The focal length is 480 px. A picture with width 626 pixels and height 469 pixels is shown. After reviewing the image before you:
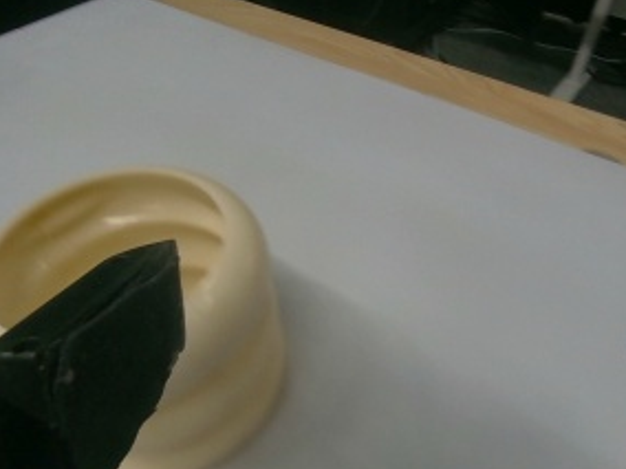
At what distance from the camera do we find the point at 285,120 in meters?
0.391

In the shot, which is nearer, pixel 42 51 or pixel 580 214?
pixel 580 214

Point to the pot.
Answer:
[232,322]

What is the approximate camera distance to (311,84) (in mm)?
426

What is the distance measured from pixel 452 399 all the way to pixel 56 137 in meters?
0.345

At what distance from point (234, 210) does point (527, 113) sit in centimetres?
34.3

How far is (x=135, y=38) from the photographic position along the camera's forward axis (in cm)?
50.0

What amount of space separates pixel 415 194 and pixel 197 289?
0.669 feet

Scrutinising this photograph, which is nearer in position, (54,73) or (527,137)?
(527,137)

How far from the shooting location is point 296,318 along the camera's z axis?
0.861 ft

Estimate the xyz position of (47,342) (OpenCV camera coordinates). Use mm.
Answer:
(-31, 13, 60)

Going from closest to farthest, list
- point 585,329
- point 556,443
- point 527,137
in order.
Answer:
point 556,443 < point 585,329 < point 527,137

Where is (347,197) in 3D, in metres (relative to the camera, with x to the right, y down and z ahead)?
(0.024, -0.025, 0.326)

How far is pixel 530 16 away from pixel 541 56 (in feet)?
0.681

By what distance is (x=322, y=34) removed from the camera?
21.18 inches

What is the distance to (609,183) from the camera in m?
0.324

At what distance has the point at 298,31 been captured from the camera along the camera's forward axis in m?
0.541

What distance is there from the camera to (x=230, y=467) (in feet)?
0.696
